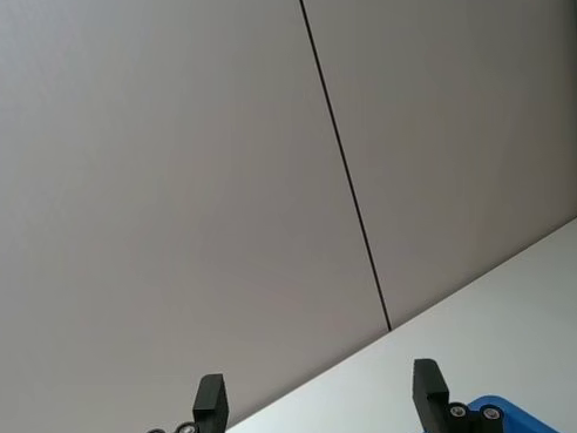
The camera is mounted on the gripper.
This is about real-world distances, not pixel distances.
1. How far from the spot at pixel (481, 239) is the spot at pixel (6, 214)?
58.0cm
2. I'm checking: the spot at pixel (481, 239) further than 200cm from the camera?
no
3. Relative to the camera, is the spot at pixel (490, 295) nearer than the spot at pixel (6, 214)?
no
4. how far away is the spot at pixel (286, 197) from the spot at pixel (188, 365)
20.7cm
